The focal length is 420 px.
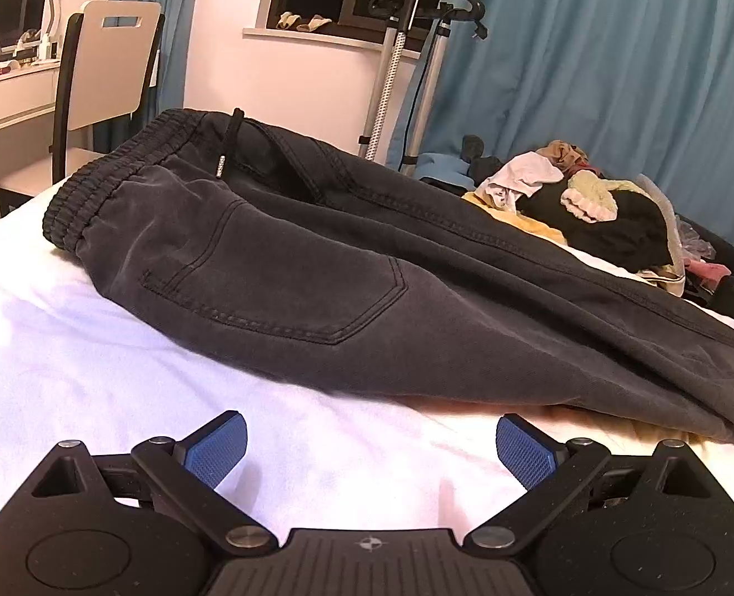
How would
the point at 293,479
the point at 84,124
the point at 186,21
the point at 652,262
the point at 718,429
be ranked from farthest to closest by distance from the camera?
the point at 186,21 → the point at 652,262 → the point at 84,124 → the point at 718,429 → the point at 293,479

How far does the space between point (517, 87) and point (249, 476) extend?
58.12 inches

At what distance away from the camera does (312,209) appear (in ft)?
1.186

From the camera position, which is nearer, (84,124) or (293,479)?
(293,479)

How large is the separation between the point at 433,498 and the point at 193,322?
17.7 centimetres

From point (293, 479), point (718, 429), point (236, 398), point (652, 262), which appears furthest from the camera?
point (652, 262)

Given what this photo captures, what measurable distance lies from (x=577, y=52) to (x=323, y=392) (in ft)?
4.866

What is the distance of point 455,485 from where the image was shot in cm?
21.0

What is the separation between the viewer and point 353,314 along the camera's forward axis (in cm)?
26.0

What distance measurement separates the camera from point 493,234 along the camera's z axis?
1.187 ft

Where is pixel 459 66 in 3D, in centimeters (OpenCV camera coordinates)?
(31.3, -79.1, 124.4)

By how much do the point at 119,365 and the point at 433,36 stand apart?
121.0 centimetres

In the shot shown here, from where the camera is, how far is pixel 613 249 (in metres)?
0.942

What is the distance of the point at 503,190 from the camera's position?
109.4cm

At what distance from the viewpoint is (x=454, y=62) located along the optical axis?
1234 millimetres

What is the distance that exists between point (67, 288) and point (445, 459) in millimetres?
297

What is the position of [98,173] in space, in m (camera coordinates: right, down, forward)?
(-0.222, -0.106, 0.284)

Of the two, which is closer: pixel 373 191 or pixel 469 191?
pixel 373 191

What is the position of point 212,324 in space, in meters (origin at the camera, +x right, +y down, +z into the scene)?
(-0.095, 0.016, 0.246)

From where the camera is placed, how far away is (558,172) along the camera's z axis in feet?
3.765

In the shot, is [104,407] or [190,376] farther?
[190,376]

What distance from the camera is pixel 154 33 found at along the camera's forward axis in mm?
875

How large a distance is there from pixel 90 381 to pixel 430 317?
0.217 metres
